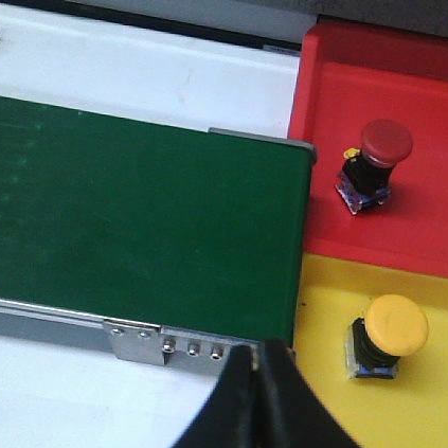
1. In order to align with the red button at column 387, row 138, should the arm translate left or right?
Right
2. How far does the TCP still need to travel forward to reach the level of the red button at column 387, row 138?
27.9 cm
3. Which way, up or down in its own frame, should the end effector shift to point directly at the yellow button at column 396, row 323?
Down
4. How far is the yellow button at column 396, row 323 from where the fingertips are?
21.2 cm
